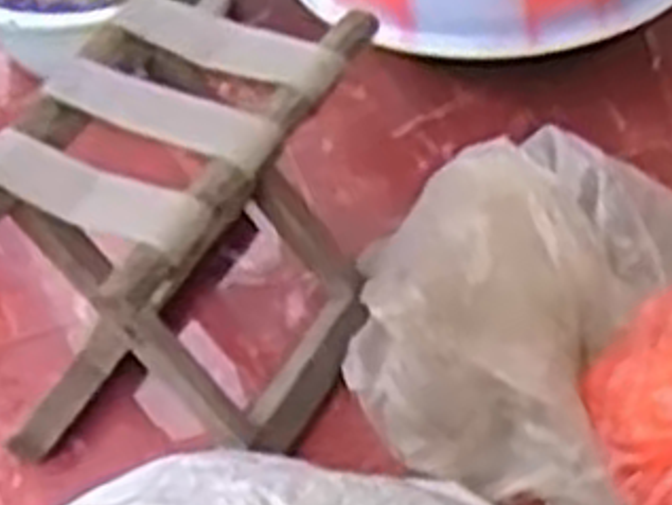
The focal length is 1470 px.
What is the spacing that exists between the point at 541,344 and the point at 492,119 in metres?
0.356

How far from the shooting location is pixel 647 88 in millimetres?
1384

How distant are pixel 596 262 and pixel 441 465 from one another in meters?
0.203

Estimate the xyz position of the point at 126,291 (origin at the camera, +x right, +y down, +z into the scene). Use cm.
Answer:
(-13.6, 2.5, 97.6)

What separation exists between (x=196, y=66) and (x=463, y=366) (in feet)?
1.014

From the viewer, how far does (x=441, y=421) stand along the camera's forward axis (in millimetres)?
1164

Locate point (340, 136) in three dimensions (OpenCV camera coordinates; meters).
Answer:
(0.005, -0.116, 1.480)

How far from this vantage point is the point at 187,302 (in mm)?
1359

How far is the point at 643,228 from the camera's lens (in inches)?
46.95

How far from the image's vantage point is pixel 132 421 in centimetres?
124.4

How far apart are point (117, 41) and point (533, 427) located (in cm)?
43.9

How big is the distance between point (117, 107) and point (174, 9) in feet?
0.454

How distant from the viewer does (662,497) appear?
3.522ft

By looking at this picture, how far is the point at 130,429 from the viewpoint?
1244 mm

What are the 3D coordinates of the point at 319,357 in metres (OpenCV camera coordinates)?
(-0.013, 0.088, 1.242)

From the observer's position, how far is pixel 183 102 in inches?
43.05

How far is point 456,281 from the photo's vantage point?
116.9 cm

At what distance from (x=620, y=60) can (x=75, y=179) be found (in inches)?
22.24
